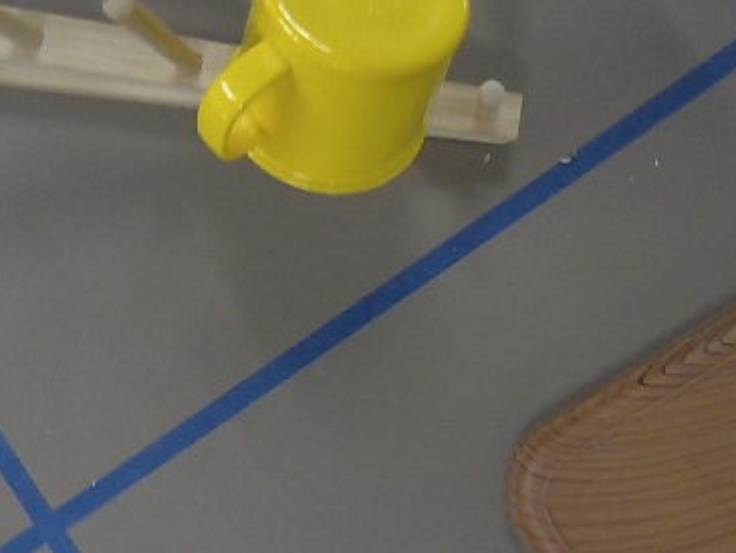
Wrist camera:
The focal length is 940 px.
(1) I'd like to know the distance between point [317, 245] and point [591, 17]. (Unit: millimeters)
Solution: 144
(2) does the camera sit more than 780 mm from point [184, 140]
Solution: no
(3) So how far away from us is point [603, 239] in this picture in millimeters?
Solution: 378
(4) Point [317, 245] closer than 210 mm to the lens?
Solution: no
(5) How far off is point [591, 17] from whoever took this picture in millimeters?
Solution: 379
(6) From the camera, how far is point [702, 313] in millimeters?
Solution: 374
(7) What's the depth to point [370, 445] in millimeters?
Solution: 382
